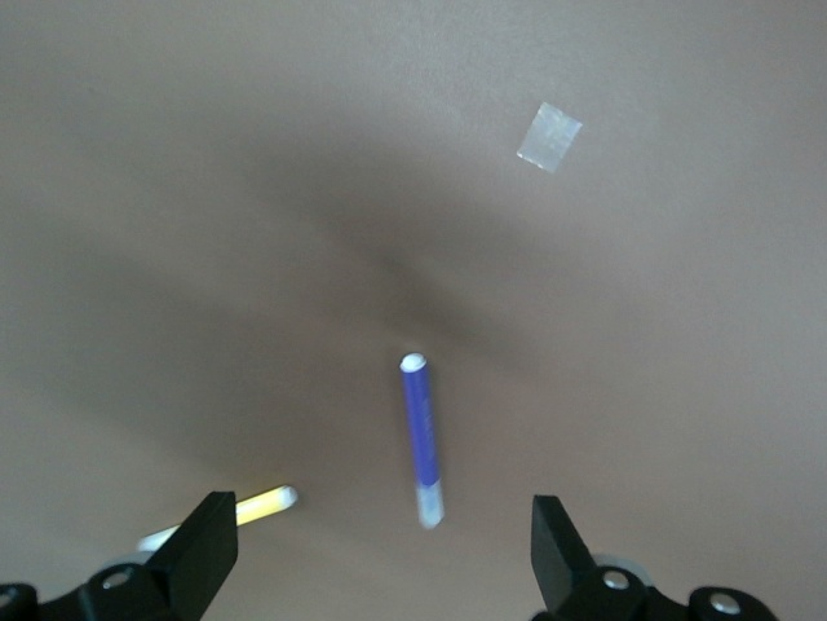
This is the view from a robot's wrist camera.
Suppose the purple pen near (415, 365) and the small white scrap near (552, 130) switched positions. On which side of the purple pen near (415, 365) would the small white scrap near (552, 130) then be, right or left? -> left
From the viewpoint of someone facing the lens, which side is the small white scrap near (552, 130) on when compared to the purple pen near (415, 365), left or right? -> left
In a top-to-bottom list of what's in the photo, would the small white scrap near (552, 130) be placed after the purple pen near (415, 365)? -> no
